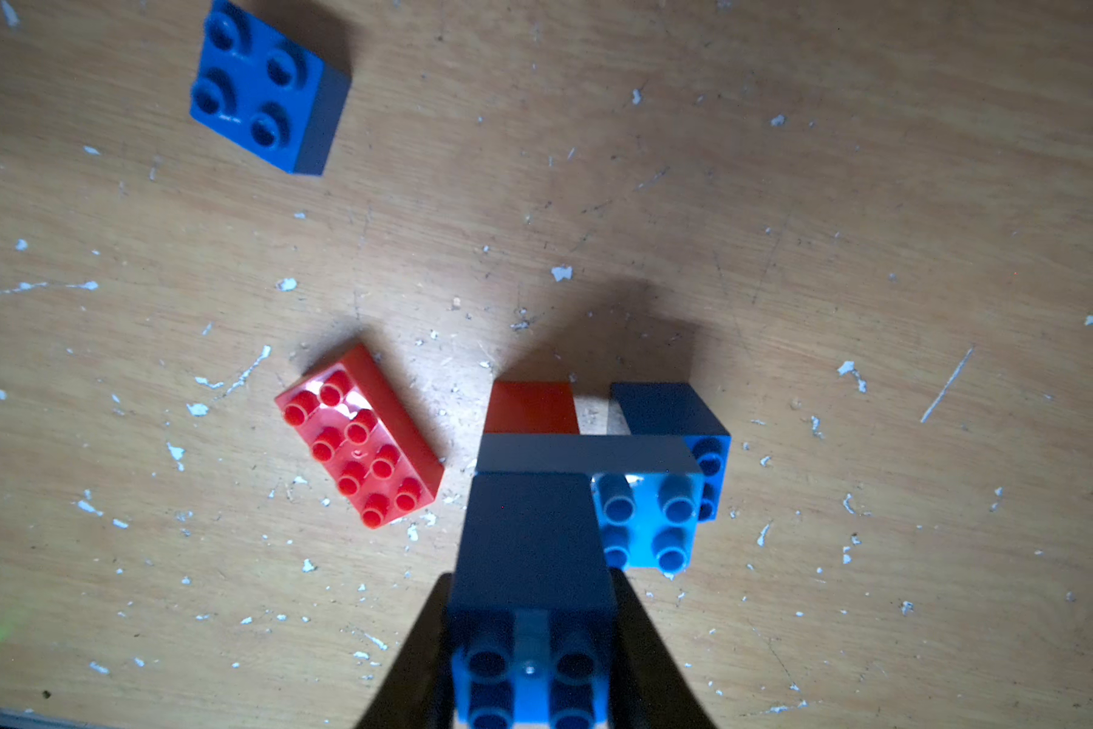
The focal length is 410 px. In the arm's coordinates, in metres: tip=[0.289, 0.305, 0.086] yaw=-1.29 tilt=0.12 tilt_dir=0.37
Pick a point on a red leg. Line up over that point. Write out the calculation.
Red leg: at (532, 408)
Spot straight below the gripper: (518, 595)
Gap right in the image: about 0.004 m
Gap up in the image: about 0.017 m
Image right, in the arm's axes = (cos(yaw), sin(yaw)) = (cos(-1.29), sin(-1.29)) = (0.277, -0.961)
Image up, in the arm's axes = (-sin(yaw), cos(yaw)) = (0.961, 0.277)
Move = gap right * image right + gap up * image up = 0.004 * (0.277, -0.961) + 0.017 * (0.961, 0.277) = (0.017, 0.001) m
Target = tip + move = (0.289, 0.305) + (0.017, 0.001) = (0.306, 0.306) m
Distance to move = sqrt(0.017^2 + 0.001^2) = 0.017 m
Already lined up (within 0.02 m)? 0.017 < 0.02, so yes
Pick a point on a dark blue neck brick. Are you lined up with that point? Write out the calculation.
Dark blue neck brick: at (529, 548)
Spot straight below the gripper: (518, 595)
Gap right in the image: about 0.001 m
Gap up in the image: about 0.019 m
Image right, in the arm's axes = (cos(yaw), sin(yaw)) = (cos(-1.29), sin(-1.29)) = (0.277, -0.961)
Image up, in the arm's axes = (-sin(yaw), cos(yaw)) = (0.961, 0.277)
Move = gap right * image right + gap up * image up = 0.001 * (0.277, -0.961) + 0.019 * (0.961, 0.277) = (0.019, 0.004) m
Target = tip + move = (0.289, 0.305) + (0.019, 0.004) = (0.308, 0.309) m
Distance to move = sqrt(0.019^2 + 0.004^2) = 0.019 m
Lined up (within 0.02 m)? 0.019 < 0.02, so yes
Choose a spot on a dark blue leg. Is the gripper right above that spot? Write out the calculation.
Dark blue leg: at (663, 411)
Spot straight below the gripper: (518, 595)
Gap right in the image: about 0.049 m
Gap up in the image: about 0.016 m
Image right, in the arm's axes = (cos(yaw), sin(yaw)) = (cos(-1.29), sin(-1.29)) = (0.277, -0.961)
Image up, in the arm's axes = (-sin(yaw), cos(yaw)) = (0.961, 0.277)
Move = gap right * image right + gap up * image up = 0.049 * (0.277, -0.961) + 0.016 * (0.961, 0.277) = (0.029, -0.043) m
Target = tip + move = (0.289, 0.305) + (0.029, -0.043) = (0.318, 0.262) m
Distance to move = sqrt(0.029^2 + (-0.043)^2) = 0.052 m
Lined up (within 0.02 m)? 0.052 >= 0.02, so no
